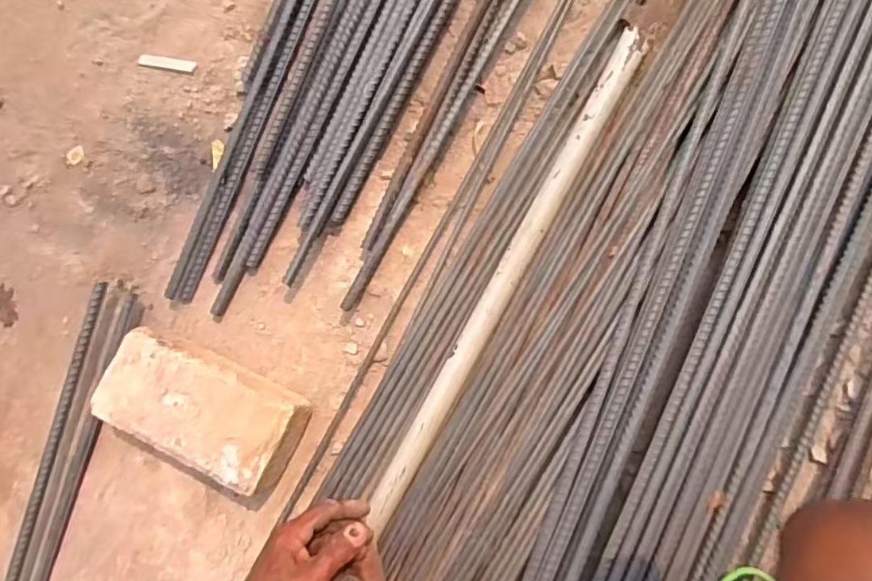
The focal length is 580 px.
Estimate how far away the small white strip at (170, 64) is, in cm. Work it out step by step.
Edge pixels: (137, 59), (196, 68)
Actual size ≈ 7.3 cm
Size in the image = √((196 − 137)² + (68 − 59)²) = 60 px
Distance from the camera = focal length × actual size / size in the image = 580 × 7.3 / 60 = 70.6 cm
